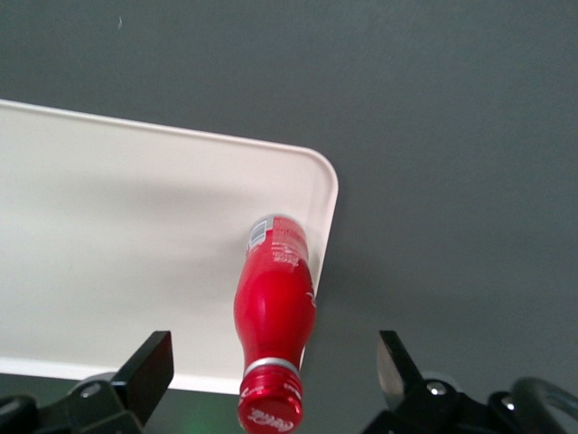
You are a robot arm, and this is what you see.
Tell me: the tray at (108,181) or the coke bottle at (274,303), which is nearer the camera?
coke bottle
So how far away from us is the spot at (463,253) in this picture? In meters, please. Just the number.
0.330
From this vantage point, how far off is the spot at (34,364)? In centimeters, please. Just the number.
34.6
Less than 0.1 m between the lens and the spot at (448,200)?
nope
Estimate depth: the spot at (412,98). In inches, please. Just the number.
11.0
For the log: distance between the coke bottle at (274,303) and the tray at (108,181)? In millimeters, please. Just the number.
189
